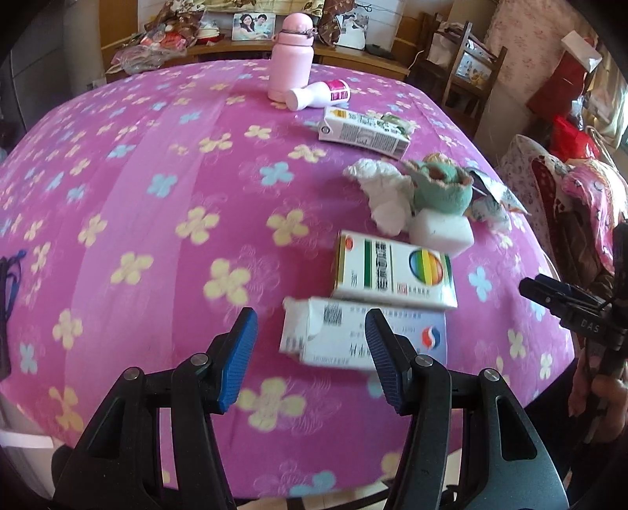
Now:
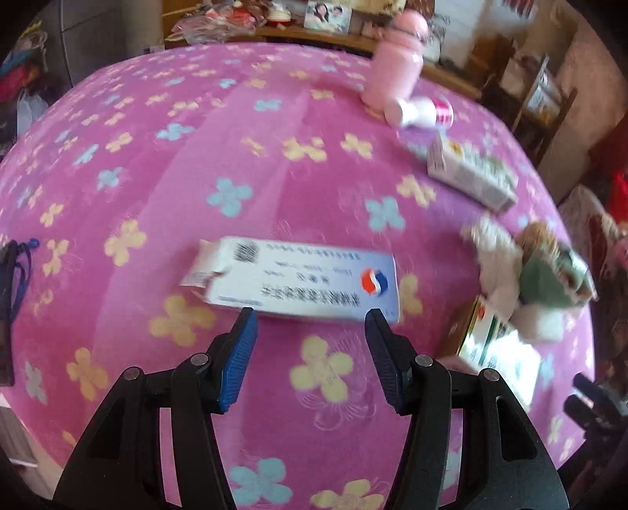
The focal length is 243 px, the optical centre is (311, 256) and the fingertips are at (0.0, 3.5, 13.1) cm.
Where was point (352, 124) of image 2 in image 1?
[257, 117]
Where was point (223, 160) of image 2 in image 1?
[156, 163]
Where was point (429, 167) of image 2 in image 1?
[319, 134]
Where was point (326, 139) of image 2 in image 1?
[233, 132]
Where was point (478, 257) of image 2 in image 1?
[361, 187]
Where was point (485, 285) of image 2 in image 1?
[372, 207]
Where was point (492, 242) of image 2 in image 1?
[371, 172]
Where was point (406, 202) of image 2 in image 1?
[296, 162]
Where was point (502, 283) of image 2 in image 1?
[385, 201]
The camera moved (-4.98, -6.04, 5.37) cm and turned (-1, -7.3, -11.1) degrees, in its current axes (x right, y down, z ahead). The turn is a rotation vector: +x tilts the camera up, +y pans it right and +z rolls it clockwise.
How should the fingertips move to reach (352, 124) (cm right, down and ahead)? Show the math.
Match in image 1: (257, 117)
Lens distortion: too large to triangulate
Estimated depth ≈ 26.2 cm
Right of the camera ≈ 5.1 cm
Down from the camera ≈ -16.2 cm
From the fingertips = (right, down, depth) - fingertips = (5.1, -16.2, 26.2) - (0.0, 3.5, 13.1) = (5.1, -19.7, 13.1) cm
Between the fingers? no
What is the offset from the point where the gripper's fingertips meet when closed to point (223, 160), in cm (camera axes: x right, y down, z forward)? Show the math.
Match in image 1: (156, 163)
Lens distortion: too large to triangulate
Estimated depth ≈ 20.0 cm
Right of the camera ≈ -8.1 cm
Down from the camera ≈ -8.8 cm
From the fingertips = (right, down, depth) - fingertips = (-8.1, -8.8, 20.0) - (0.0, 3.5, 13.1) = (-8.1, -12.3, 6.9) cm
Between the fingers? no
